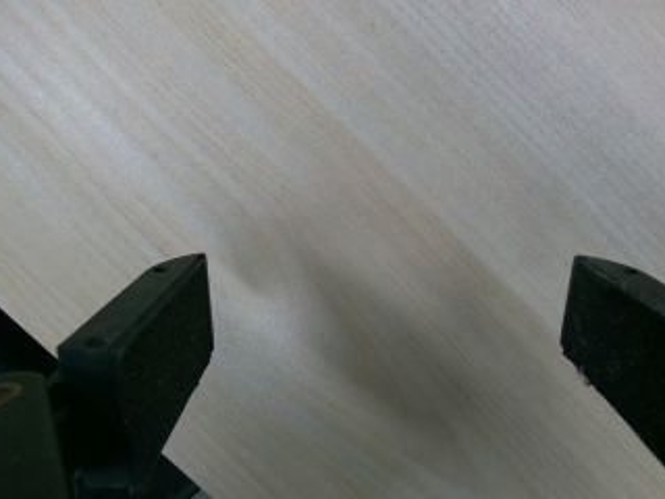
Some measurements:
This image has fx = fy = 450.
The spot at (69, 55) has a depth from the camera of 5 inches.
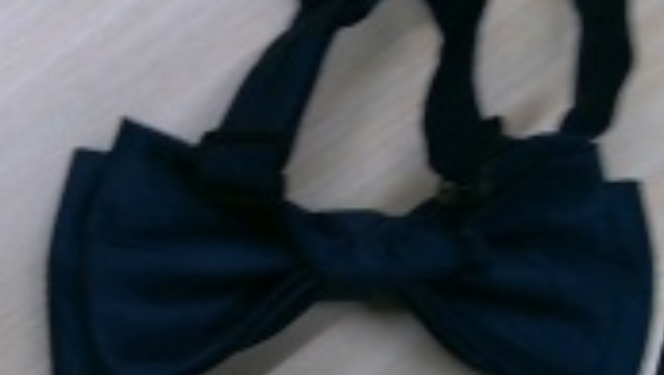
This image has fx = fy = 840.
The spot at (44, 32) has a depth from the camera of 7 inches.
